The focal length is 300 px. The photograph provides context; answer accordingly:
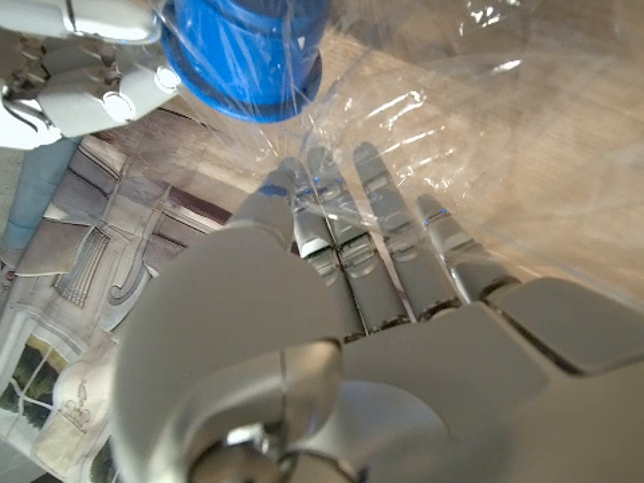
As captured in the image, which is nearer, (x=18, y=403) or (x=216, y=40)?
(x=216, y=40)

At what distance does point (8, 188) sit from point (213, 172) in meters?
0.547

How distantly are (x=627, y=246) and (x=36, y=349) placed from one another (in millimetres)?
1207

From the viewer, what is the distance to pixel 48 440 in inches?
30.90

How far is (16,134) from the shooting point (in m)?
0.175

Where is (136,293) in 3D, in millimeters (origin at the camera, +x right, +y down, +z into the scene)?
(-471, 122, 789)

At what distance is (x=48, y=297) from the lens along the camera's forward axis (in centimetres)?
85.6

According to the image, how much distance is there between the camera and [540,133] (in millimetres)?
167

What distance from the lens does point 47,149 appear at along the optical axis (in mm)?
820

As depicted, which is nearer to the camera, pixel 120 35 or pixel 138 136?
pixel 120 35

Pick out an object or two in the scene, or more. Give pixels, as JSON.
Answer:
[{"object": "crinkled cellophane", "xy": [506, 121]}]

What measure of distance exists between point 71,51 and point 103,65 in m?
0.025

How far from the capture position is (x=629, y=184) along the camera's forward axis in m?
0.168

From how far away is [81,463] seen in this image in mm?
740

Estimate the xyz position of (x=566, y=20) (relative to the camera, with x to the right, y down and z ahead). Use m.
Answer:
(0.094, -0.078, 0.111)

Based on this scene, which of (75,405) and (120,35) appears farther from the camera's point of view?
(75,405)

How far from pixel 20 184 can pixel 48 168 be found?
3.21 inches

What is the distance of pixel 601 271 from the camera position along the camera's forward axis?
12.02 inches
